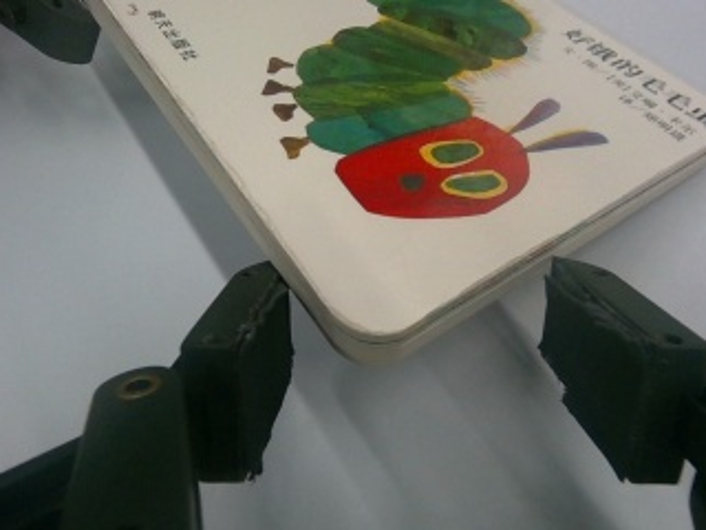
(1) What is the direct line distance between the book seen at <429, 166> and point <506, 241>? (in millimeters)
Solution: approx. 24 mm
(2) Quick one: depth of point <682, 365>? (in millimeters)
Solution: approx. 62 mm
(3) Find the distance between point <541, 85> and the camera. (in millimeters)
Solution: approx. 129 mm
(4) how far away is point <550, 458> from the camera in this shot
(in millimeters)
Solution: approx. 103 mm
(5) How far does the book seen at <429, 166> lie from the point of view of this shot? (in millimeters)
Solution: approx. 102 mm
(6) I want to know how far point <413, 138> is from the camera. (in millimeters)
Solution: approx. 110 mm
